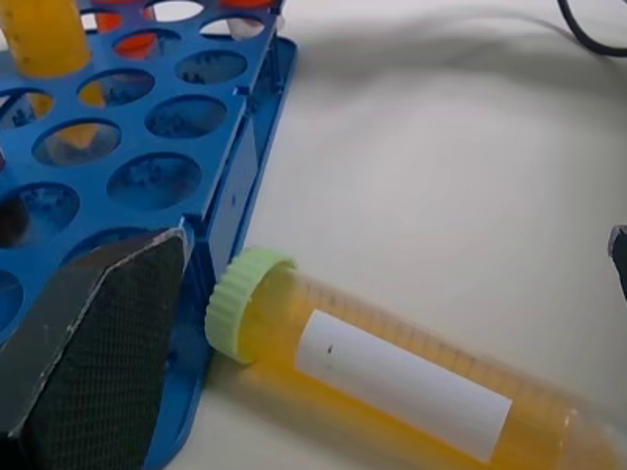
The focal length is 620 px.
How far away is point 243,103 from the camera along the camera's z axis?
0.22m

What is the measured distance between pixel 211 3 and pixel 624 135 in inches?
7.77

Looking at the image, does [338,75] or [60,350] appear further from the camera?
[338,75]

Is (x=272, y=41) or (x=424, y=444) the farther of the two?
(x=272, y=41)

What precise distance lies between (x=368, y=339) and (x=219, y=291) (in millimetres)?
45

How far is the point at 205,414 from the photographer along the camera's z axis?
0.609ft

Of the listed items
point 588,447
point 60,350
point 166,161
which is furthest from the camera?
point 166,161

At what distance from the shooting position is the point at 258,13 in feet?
0.89

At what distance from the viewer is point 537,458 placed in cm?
15.1

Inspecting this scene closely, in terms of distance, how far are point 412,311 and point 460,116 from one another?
4.67 inches

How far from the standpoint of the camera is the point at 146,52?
266 millimetres

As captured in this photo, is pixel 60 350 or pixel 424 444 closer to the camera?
pixel 60 350

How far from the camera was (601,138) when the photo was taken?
0.878 ft

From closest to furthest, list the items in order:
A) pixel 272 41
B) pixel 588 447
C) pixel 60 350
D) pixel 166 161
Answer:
pixel 60 350 → pixel 588 447 → pixel 166 161 → pixel 272 41

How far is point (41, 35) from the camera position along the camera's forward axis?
229 mm

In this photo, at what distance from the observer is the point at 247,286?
0.584 feet

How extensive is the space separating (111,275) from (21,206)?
0.454ft

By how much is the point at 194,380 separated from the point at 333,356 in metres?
0.05

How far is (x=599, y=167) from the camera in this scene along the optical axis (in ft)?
0.83

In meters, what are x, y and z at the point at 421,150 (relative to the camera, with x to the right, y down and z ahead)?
(0.047, -0.037, 0.267)

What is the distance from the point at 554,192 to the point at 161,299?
194 mm

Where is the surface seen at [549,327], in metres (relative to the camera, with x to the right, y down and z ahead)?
(0.076, 0.030, 0.197)

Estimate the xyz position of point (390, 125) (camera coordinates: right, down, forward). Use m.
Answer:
(0.036, -0.051, 0.282)
